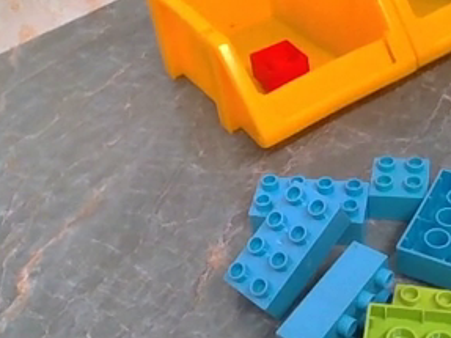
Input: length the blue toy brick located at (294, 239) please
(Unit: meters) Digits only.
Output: 0.063
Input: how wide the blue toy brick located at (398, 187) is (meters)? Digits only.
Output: 0.031
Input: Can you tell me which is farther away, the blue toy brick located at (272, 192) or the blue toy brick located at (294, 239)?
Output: blue toy brick located at (272, 192)
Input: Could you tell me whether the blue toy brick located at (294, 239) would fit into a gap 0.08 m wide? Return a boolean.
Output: True
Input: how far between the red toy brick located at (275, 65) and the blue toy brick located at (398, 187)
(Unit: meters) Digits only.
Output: 0.144
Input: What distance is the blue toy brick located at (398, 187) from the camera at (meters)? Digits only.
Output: 0.340
